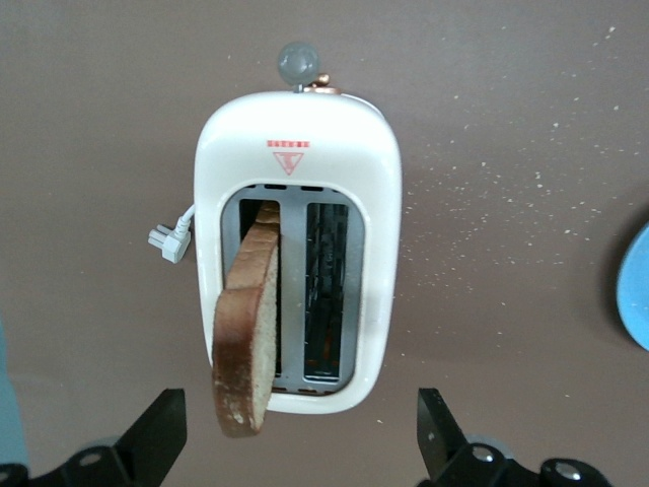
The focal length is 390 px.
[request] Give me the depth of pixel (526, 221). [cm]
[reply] 39 cm.
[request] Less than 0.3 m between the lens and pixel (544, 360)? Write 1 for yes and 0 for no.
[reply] 0
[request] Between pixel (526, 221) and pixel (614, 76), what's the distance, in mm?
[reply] 142 mm.
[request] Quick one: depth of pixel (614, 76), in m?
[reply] 0.34 m.
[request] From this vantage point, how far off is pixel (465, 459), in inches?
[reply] 4 in.
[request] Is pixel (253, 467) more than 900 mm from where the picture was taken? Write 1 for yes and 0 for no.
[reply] 0
